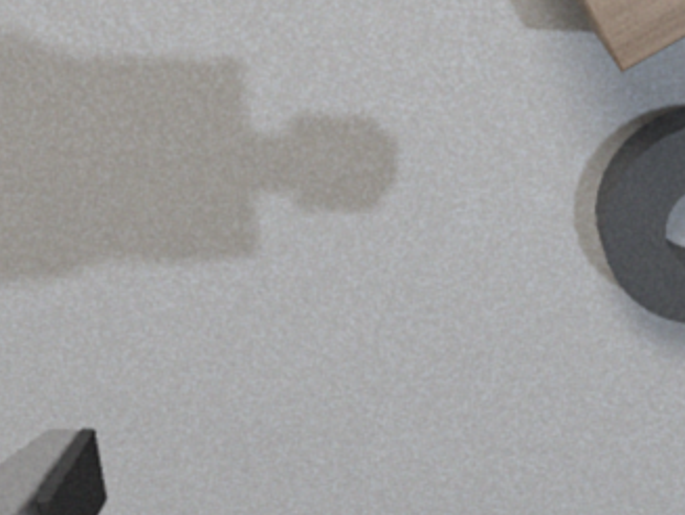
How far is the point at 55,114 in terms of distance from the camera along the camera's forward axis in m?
0.298

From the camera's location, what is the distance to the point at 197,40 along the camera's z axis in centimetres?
28.1

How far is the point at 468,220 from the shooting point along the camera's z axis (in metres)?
0.296

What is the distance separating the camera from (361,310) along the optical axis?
1.040 feet

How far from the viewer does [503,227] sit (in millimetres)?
296

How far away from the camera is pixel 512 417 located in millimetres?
330
